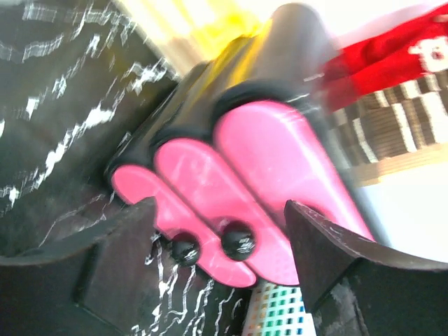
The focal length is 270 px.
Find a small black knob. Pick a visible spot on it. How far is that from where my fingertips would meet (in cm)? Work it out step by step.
Where the fingertips would meet: at (221, 206), depth: about 14.9 cm
Small black knob: at (236, 238), depth: about 19.6 cm
Ahead = object depth - fingertip depth = 19.6 - 14.9 = 4.7 cm
Right of the fingertips: about 1.0 cm
Down from the fingertips: about 2.9 cm
Distance = sqrt(ahead^2 + right^2 + down^2) = sqrt(4.7^2 + 1.0^2 + 2.9^2) = 5.6 cm
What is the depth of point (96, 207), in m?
0.23
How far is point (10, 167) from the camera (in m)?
0.19
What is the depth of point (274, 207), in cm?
18.5
